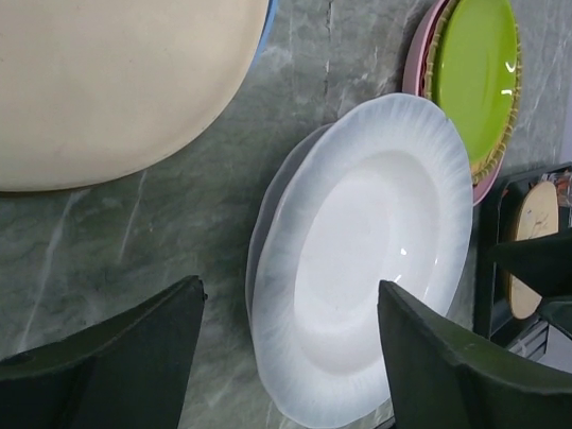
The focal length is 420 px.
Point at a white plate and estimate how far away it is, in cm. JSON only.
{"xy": [375, 208], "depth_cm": 28.9}
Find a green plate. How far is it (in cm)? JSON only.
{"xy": [473, 89], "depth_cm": 38.7}
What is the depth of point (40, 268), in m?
0.180
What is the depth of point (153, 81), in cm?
15.8
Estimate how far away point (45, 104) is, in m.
0.132
